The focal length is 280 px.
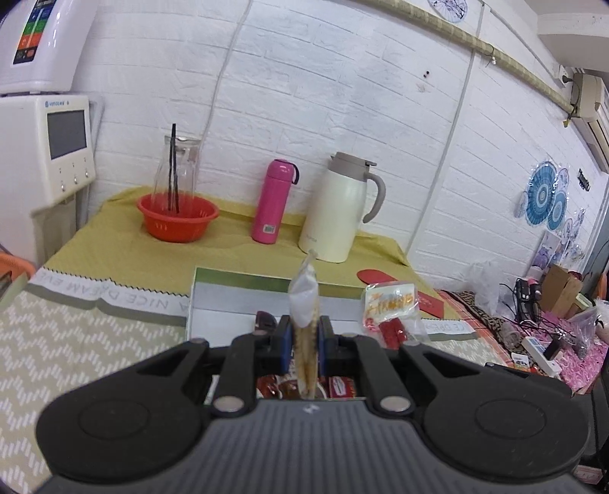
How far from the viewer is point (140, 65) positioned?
46.9 centimetres

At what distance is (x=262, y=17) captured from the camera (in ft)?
1.628

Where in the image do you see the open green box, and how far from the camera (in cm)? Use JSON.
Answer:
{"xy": [244, 300], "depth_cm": 38.8}

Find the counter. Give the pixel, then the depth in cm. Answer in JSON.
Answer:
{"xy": [88, 342], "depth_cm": 24.0}

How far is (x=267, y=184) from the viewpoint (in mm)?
630

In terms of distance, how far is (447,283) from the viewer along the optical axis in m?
1.020

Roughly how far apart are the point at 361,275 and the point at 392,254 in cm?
21.2

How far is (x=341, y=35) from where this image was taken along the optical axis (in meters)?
0.559

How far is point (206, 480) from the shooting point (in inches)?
1.38

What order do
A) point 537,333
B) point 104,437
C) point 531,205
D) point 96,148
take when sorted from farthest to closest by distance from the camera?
point 531,205 > point 537,333 > point 96,148 > point 104,437

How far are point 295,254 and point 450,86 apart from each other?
684 millimetres

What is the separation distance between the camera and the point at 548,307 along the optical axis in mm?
1104

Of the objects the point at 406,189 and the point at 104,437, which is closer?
the point at 104,437

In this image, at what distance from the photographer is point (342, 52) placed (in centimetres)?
58.2

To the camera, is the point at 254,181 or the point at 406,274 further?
the point at 406,274

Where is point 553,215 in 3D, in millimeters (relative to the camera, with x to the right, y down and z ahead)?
(1238, -194, 1065)

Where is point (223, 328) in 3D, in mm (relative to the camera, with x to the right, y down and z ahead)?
(-120, 101, 358)

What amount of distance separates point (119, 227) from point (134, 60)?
409 mm

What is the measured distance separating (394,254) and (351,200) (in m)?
0.272
